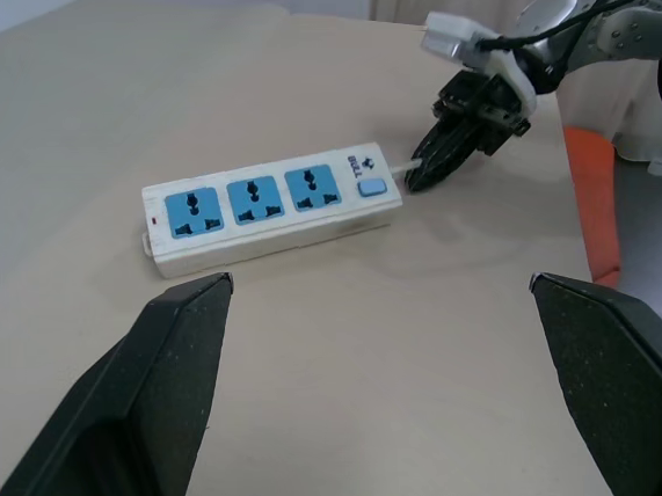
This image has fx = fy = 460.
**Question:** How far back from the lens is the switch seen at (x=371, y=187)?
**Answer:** about 33.1 cm

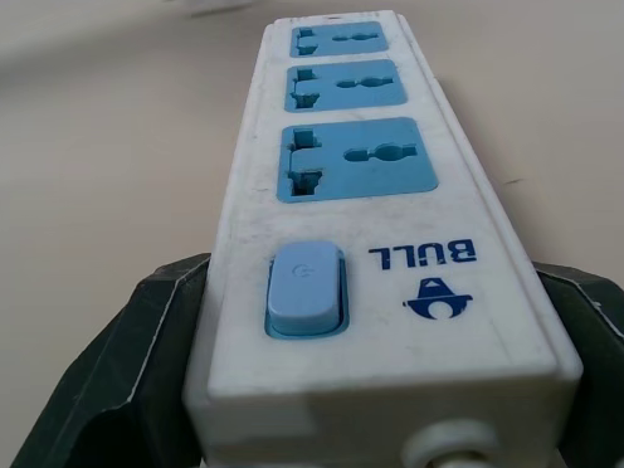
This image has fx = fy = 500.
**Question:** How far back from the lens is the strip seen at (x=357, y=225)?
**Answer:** about 8.8 cm

